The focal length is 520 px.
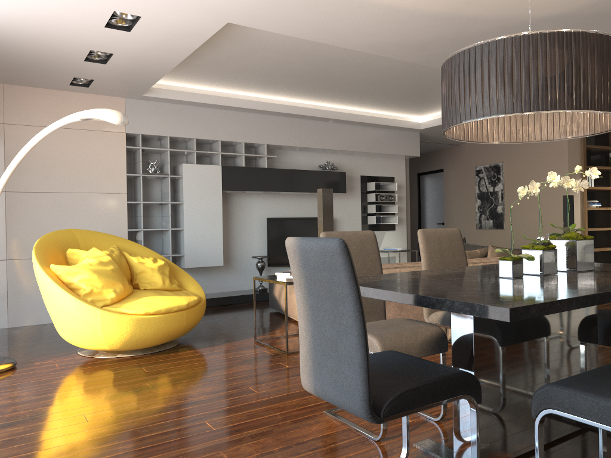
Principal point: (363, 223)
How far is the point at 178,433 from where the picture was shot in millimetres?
2556

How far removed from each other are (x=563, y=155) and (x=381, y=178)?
2.85m

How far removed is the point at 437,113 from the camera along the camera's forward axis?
8149 mm

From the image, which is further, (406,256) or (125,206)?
(406,256)

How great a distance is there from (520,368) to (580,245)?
2.16 ft

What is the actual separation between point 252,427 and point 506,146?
7504 mm

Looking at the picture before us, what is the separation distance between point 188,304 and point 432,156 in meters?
7.60

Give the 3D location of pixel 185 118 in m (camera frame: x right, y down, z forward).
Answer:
(-2.18, -1.29, 6.45)

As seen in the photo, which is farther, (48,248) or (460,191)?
(460,191)

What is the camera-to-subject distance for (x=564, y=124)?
229cm

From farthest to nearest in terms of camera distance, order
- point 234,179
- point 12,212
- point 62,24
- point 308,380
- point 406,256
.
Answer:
1. point 406,256
2. point 234,179
3. point 12,212
4. point 62,24
5. point 308,380

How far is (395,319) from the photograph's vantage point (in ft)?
9.17

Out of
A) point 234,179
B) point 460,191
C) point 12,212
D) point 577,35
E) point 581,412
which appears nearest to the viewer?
point 581,412

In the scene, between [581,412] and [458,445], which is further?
[458,445]

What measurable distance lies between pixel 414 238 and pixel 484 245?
2.38 metres

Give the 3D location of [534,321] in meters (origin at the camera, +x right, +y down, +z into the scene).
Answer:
(0.74, 0.42, 2.28)

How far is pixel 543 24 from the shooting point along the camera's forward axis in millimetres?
4003

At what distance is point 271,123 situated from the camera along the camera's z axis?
281 inches

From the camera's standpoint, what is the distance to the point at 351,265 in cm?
156

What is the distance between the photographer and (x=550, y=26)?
13.3ft

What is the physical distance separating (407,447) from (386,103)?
5.86 m

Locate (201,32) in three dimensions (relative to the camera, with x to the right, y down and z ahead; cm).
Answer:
(-125, -148, 405)

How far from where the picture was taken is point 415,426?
2585 millimetres
